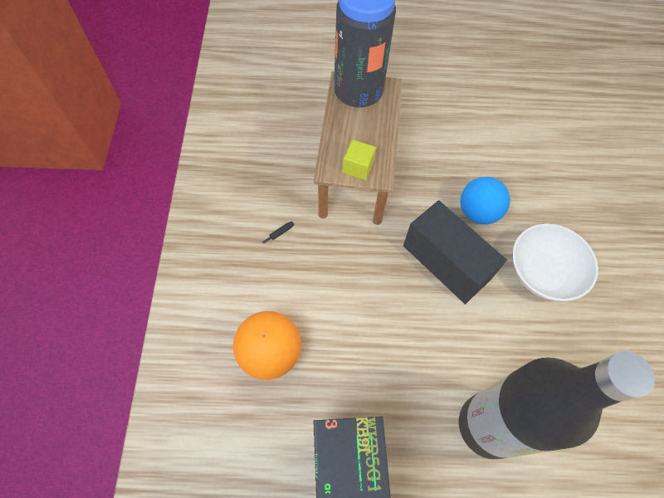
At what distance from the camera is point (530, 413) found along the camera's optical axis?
411 mm

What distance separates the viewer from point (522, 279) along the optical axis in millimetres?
640

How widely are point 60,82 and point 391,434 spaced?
150.3cm

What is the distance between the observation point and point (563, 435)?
0.400 metres

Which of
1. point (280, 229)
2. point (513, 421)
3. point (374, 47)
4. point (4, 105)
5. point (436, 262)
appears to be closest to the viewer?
point (513, 421)

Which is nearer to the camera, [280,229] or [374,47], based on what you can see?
[374,47]

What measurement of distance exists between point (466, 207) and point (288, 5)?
521mm

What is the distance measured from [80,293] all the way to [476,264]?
1.439 metres

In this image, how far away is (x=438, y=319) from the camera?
2.141ft

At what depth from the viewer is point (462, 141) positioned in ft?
2.559

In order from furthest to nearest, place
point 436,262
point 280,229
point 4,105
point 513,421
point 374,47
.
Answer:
point 4,105
point 280,229
point 436,262
point 374,47
point 513,421

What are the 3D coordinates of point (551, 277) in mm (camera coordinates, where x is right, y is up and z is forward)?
(300, -39, 678)

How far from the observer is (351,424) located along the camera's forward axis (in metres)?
0.434

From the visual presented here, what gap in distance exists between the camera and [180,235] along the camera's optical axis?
699 mm

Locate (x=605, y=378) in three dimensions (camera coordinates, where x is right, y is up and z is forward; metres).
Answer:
(0.181, -0.086, 0.329)

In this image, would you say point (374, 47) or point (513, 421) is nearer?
point (513, 421)

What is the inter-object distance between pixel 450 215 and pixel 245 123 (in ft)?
1.182

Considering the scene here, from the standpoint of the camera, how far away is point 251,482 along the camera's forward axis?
56.5 centimetres

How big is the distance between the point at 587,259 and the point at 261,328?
441mm

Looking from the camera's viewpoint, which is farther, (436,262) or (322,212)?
(322,212)

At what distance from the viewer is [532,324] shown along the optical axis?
2.140 feet

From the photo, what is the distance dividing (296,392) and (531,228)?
1.245ft

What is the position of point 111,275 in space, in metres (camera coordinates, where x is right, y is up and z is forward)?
(-0.739, -0.088, 1.664)
